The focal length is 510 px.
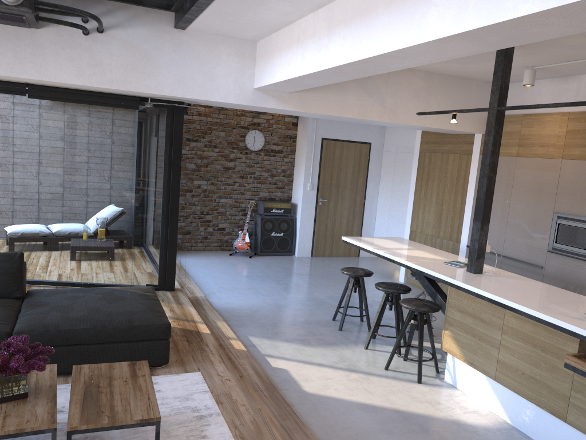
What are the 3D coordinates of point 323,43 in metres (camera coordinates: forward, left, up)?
(3.63, -0.22, 1.32)

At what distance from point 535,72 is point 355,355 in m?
3.31

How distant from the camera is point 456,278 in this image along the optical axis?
422cm

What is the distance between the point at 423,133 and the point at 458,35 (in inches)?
205

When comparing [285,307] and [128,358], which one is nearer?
[128,358]

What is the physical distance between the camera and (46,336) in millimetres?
3315

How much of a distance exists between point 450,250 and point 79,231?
4.63 m

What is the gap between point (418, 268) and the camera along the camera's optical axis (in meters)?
4.60

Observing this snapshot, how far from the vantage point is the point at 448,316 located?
4.23m

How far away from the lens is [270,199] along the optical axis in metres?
9.18

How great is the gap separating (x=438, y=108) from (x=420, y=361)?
3081 millimetres

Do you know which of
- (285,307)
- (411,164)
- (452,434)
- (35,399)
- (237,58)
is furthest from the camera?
(411,164)

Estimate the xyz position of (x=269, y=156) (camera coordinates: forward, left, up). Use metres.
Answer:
(9.04, 0.41, 1.27)

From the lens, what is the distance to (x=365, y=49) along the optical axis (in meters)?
3.09

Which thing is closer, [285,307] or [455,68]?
[455,68]

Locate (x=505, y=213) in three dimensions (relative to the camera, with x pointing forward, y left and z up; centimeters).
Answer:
(596, -249, 17)

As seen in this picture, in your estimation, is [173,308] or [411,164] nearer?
[173,308]

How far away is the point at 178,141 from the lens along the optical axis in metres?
5.37

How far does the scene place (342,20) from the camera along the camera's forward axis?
337cm

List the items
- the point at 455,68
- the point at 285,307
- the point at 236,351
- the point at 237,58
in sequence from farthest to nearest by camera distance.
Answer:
the point at 285,307 → the point at 455,68 → the point at 237,58 → the point at 236,351

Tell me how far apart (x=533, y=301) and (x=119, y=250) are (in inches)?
160

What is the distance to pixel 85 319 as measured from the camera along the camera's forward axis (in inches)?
138

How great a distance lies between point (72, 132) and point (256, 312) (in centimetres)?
275
